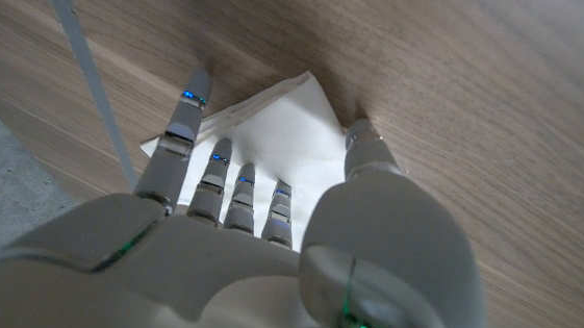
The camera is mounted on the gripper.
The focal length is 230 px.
Is point <171, 22> less than 10 centimeters out from the lens? Yes or no? no
I'd like to know which is nearer the camera: point <36, 115> or point <144, 9>. point <144, 9>
farther from camera: point <492, 114> or point <528, 227>? point <528, 227>
Tell me: point <8, 209> or point <118, 175>, which is nearer the camera? point <118, 175>
